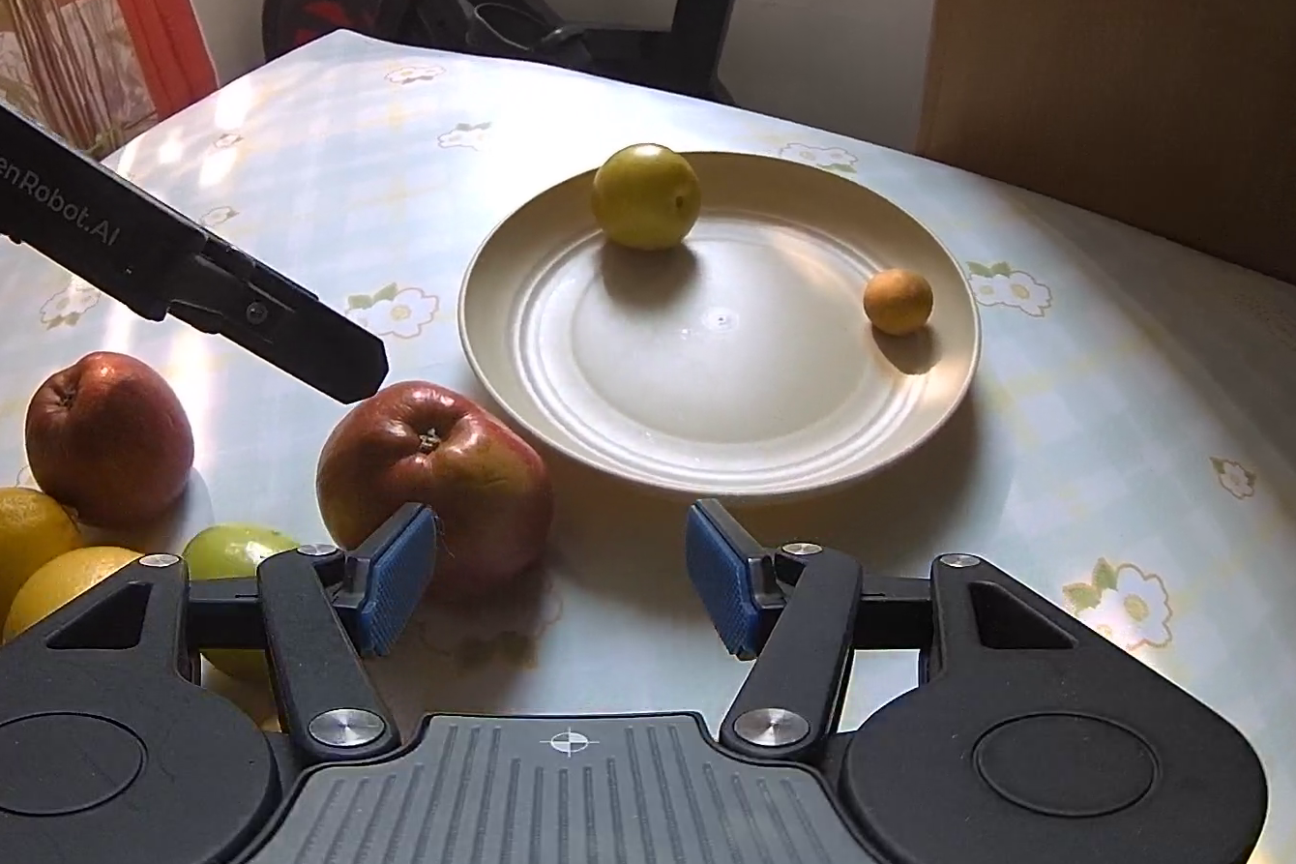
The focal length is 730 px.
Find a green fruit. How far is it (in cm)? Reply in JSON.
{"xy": [225, 550], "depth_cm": 17.4}
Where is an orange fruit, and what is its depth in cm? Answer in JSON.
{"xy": [74, 572], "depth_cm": 16.1}
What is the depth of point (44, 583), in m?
0.156
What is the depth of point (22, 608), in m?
0.150
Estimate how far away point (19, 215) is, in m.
0.101
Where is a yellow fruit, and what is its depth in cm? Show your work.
Location: (644, 200)
Edges: (591, 196), (700, 196)
Span in pixels = 700 − 591 = 109 px
Actual span ≈ 4.6 cm
Depth = focal length × actual span / span in pixels = 730 × 4.6 / 109 = 30.8 cm
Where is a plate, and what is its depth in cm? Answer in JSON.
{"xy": [725, 362], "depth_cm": 26.5}
